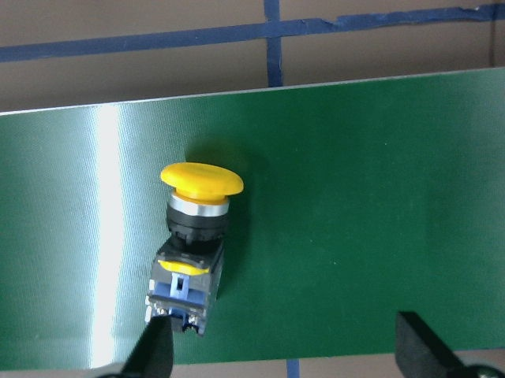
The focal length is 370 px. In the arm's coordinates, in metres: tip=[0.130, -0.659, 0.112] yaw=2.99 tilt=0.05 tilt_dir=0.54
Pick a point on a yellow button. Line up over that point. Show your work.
Yellow button: at (193, 237)
Spot straight below the gripper: (279, 287)
Gap right in the picture ≈ -0.040 m
Gap up in the picture ≈ 0.035 m
Picture right, in the arm's axes = (cos(yaw), sin(yaw)) = (cos(2.99), sin(2.99)) = (-0.989, 0.151)
Picture up, in the arm's axes = (-sin(yaw), cos(yaw)) = (-0.151, -0.989)
Move = gap right × picture right + gap up × picture up = -0.040 × (-0.989, 0.151) + 0.035 × (-0.151, -0.989) = (0.034, -0.041) m
Target = tip + move = (0.130, -0.659) + (0.034, -0.041) = (0.164, -0.700) m
Length of the move = √(0.034² + (-0.041)²) = 0.053 m
Lined up already (within 0.02 m)? 0.053 ≥ 0.02, so no
